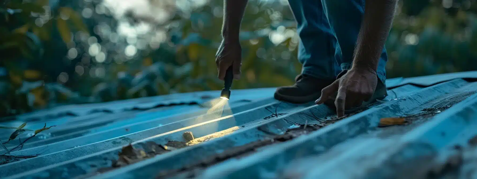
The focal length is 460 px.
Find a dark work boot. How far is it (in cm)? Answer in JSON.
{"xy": [303, 89], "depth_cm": 168.5}
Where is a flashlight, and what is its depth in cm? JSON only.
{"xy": [227, 84], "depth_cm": 166.1}
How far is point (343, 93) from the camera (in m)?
1.238
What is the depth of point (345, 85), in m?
1.255
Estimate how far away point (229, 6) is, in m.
1.655
